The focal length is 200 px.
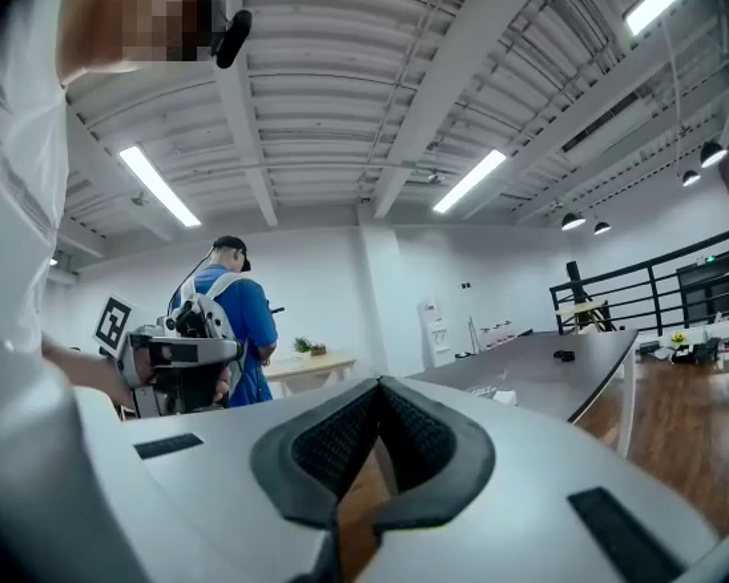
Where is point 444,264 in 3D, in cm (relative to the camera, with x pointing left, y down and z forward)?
(-146.6, -49.2, 346.5)

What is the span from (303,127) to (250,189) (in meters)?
1.22

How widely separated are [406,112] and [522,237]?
4.33 metres

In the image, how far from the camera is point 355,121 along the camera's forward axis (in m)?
1.67

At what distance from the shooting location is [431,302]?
300.4 centimetres

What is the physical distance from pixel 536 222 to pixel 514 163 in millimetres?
3306

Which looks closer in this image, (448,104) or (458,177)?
(448,104)

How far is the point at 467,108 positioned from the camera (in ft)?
4.92

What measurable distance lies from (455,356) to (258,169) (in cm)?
361.2

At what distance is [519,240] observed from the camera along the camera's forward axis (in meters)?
4.02

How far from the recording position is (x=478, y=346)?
323.7cm

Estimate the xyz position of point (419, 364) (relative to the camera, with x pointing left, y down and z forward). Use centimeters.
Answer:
(-82.2, 110.9, 290.2)

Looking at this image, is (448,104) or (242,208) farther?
(242,208)

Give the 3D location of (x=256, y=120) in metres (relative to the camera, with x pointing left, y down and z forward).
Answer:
(1.058, -1.578, 1.407)

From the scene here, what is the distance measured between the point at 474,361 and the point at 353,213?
113.84 inches

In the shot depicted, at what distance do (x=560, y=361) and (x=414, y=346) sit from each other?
2378 millimetres

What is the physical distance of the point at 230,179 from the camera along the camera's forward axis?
208.7 centimetres

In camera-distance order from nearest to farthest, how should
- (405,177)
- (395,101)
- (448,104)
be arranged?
1. (448,104)
2. (395,101)
3. (405,177)

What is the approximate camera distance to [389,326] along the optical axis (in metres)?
2.87

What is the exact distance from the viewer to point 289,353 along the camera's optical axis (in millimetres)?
2750

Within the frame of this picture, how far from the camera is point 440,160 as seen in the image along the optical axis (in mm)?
2357

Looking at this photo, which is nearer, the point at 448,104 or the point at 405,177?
the point at 448,104

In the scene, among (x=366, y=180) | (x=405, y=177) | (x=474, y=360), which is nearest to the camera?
(x=474, y=360)
